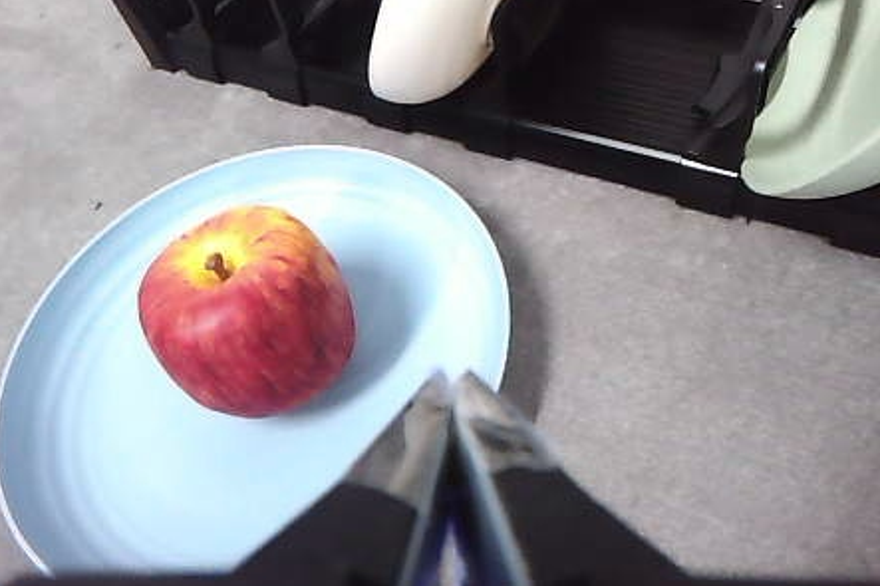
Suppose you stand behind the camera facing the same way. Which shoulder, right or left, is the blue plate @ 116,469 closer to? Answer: left
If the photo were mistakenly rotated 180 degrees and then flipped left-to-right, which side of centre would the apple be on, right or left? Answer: left
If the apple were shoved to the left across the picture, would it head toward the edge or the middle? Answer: the edge
